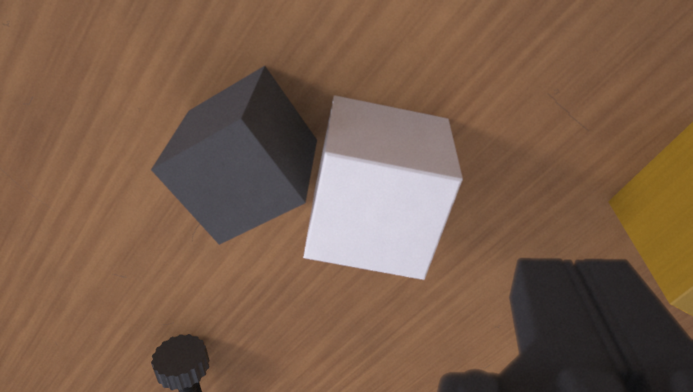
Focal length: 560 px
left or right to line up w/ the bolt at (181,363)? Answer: left
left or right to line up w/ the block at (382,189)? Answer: left
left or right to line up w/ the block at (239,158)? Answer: left
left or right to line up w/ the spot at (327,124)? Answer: left
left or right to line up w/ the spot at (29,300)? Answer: left
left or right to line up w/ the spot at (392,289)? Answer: left
